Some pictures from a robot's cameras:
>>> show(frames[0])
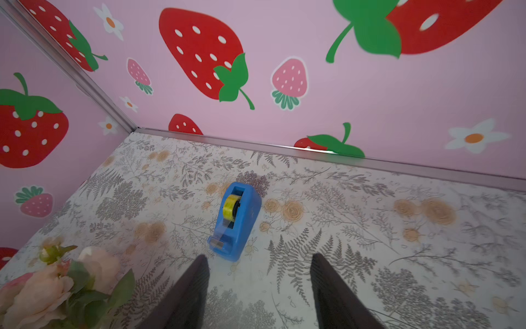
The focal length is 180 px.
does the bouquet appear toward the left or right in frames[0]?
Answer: left
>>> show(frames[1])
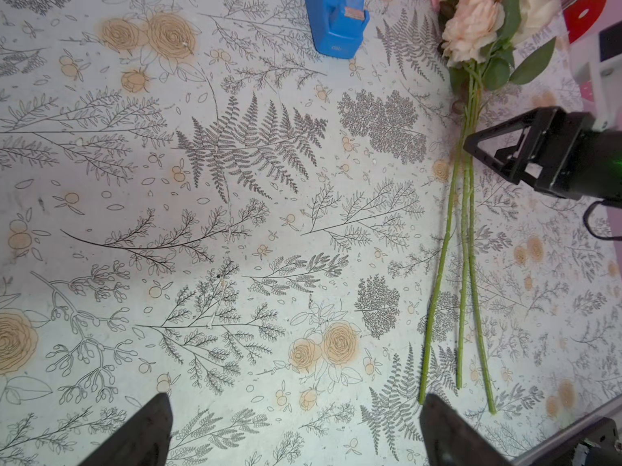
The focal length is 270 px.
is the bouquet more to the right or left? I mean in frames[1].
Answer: right
